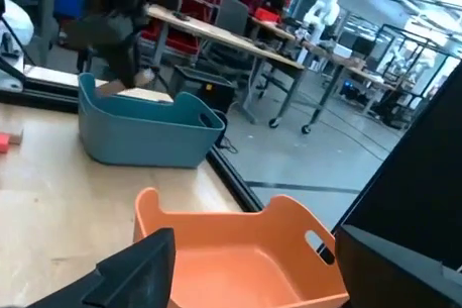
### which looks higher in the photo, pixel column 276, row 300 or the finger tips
The finger tips.

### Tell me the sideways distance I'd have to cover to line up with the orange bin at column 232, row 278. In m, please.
Left 0.002 m.

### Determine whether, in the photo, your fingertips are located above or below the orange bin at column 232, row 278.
Above.

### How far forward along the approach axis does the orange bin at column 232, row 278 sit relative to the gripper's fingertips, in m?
Approx. 0.196 m.

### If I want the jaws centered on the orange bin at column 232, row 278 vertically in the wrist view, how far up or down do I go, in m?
Down 0.162 m.

